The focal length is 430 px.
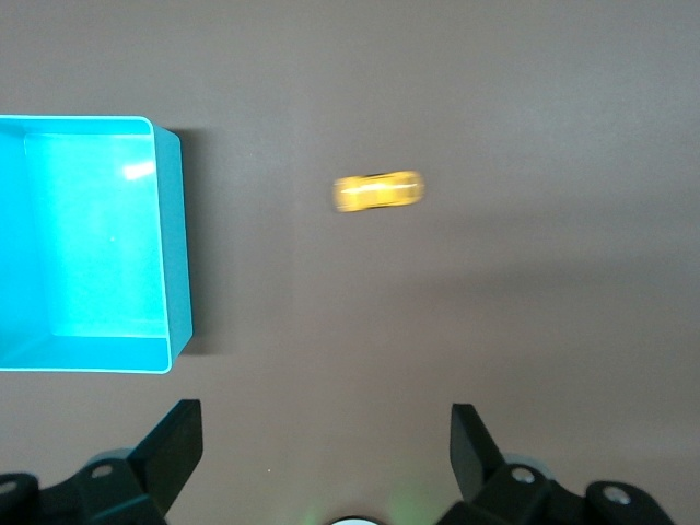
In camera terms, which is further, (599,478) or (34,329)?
(599,478)

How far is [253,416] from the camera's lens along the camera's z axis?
2.201ft

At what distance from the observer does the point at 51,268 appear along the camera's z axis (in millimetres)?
625

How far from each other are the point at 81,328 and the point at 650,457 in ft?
3.023

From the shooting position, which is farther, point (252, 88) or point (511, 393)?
point (511, 393)

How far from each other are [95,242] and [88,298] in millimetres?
88

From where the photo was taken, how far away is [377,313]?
0.635 meters

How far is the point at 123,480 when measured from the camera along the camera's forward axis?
0.104 metres

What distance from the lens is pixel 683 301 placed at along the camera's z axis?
62.7 cm

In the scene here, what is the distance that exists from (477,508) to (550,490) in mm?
25

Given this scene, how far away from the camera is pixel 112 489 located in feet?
0.326

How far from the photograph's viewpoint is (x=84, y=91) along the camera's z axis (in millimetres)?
576

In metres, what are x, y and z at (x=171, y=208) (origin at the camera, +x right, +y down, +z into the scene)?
(-0.241, -0.078, 0.558)

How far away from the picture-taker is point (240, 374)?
0.657 meters

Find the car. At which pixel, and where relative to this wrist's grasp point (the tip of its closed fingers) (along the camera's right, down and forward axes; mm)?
(378,193), offset (46, -166, 432)

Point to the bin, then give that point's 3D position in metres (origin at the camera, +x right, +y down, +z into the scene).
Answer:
(174, 242), at (-0.239, -0.033, 0.565)

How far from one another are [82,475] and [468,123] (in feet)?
1.910

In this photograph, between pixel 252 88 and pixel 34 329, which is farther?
pixel 34 329

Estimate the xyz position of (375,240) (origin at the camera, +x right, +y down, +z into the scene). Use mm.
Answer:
(32, -39, 613)
